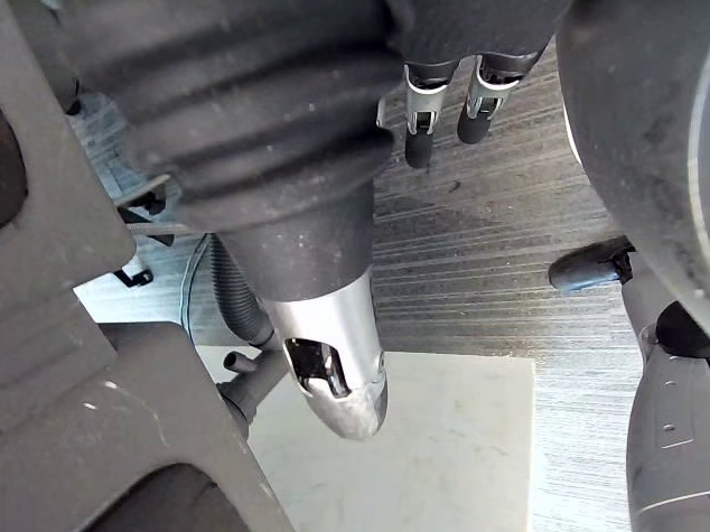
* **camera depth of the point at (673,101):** 65 mm
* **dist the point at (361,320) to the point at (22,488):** 105 mm
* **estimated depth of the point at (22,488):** 84 mm
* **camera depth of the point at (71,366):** 98 mm
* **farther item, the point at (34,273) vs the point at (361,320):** the point at (34,273)
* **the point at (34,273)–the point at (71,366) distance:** 30 mm
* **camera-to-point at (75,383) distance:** 99 mm
